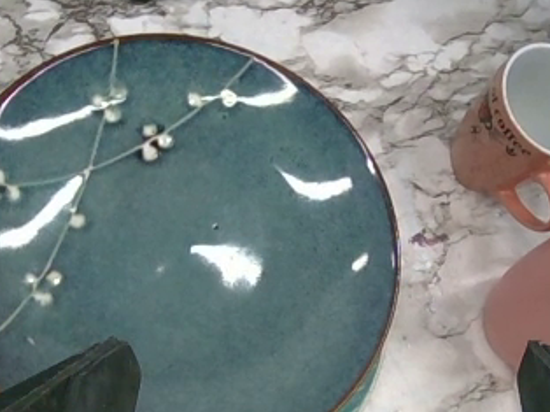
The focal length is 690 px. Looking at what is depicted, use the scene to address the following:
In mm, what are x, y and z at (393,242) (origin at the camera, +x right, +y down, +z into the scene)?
(62, 19, 352)

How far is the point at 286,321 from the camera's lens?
13.53 inches

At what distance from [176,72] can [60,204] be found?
0.285ft

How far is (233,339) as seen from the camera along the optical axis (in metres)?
0.336

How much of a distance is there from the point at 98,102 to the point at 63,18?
94mm

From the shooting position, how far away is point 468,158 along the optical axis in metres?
0.411

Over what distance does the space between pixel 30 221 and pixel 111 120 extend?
0.207 feet

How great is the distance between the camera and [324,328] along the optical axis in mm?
341

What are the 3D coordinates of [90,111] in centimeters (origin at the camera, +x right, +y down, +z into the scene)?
(-8.8, -4.5, 35.0)

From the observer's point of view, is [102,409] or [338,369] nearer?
[102,409]

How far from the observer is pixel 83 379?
12.7 centimetres

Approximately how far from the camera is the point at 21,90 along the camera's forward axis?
333mm

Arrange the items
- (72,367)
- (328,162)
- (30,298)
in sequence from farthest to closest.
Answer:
(328,162) → (30,298) → (72,367)

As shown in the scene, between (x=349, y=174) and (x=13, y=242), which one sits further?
(x=349, y=174)

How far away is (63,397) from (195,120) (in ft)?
0.848

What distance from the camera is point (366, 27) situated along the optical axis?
0.464 m

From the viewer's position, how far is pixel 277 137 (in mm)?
369

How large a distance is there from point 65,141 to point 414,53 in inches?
9.40

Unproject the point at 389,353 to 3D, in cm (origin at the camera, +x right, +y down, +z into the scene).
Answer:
(6.7, 8.6, 39.0)

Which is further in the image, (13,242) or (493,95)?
(493,95)

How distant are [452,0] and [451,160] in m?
0.127

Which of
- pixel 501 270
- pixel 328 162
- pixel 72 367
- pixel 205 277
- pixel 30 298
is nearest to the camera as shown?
pixel 72 367

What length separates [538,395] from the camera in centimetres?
13.4
